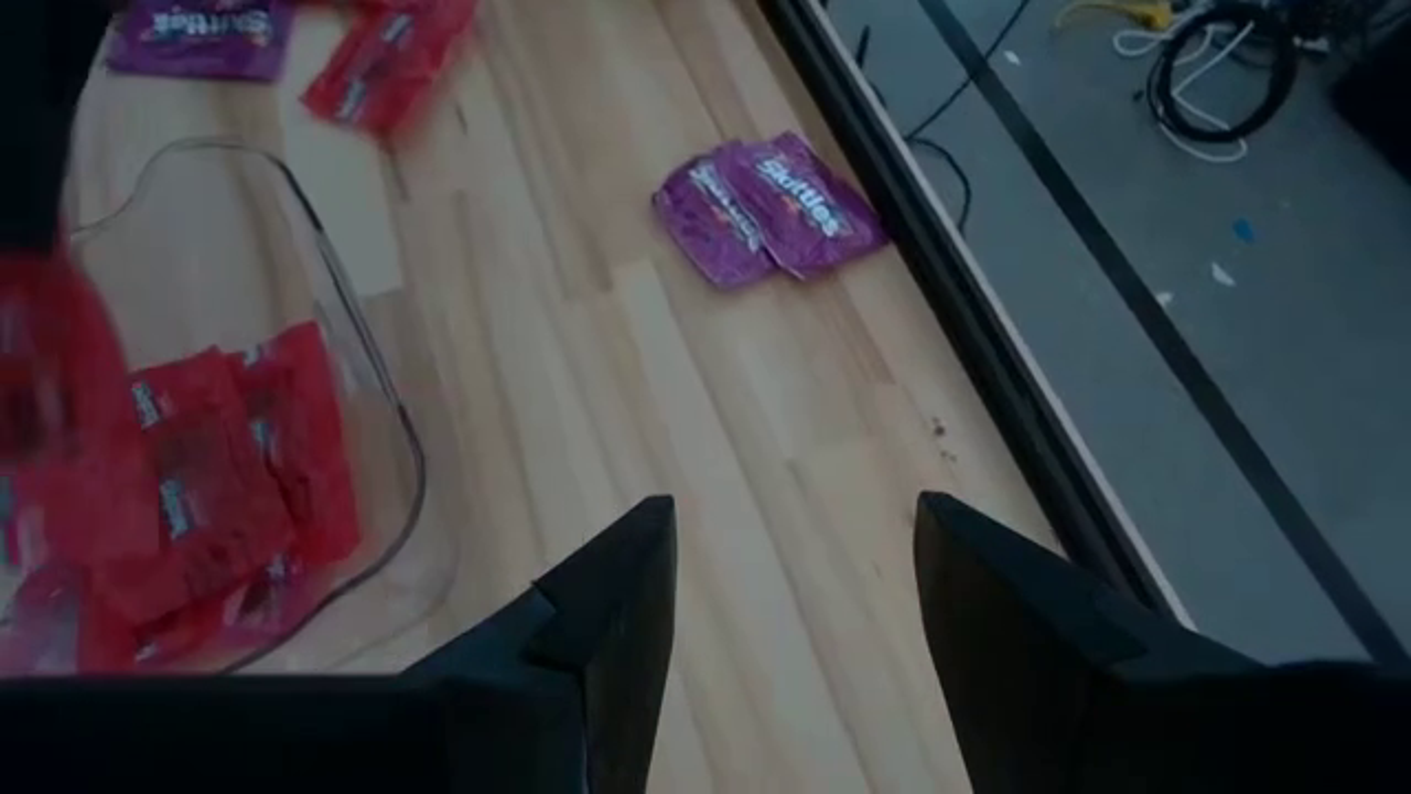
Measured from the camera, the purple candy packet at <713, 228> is 37.5 cm away.
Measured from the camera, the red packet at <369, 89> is 38.9 cm away.
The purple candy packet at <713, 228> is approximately 3.8 cm in width.
